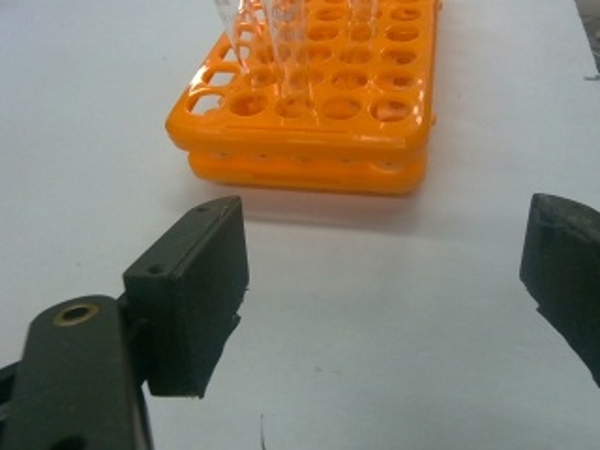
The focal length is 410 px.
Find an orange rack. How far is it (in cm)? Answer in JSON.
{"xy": [334, 139], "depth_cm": 17.8}
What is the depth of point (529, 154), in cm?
23.1
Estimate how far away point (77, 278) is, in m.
0.197
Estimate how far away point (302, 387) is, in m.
0.159
